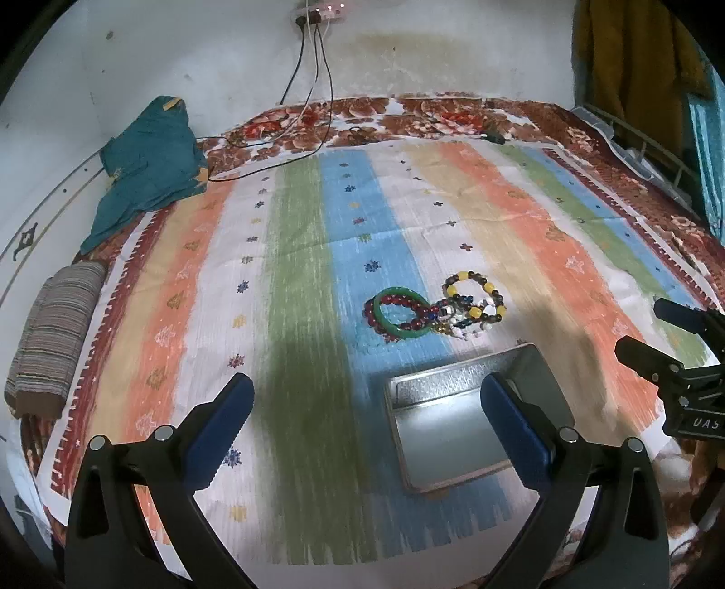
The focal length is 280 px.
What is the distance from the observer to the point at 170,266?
420 mm

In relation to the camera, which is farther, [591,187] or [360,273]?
[591,187]

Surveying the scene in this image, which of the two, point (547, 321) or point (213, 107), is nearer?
point (547, 321)

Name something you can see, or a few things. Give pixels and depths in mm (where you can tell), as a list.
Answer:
- striped roll (50, 335)
- green bangle (401, 315)
- teal cloth (145, 168): 563 mm

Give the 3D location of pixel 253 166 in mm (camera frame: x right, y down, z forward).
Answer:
(-311, -362, 655)

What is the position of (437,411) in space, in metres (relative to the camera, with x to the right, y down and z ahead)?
(0.067, 0.107, 0.245)

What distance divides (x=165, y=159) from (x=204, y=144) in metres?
0.210

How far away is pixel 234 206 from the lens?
525 mm

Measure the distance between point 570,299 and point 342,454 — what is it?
0.357 metres

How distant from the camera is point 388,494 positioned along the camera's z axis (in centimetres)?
19.7

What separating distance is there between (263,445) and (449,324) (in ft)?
0.796

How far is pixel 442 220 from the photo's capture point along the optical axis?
43.6cm

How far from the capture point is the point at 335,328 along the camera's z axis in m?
0.319

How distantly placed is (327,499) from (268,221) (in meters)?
0.448

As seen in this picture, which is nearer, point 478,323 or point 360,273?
point 478,323

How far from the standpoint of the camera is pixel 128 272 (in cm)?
42.9

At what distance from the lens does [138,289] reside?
39.2 centimetres

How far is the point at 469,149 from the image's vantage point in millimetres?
647
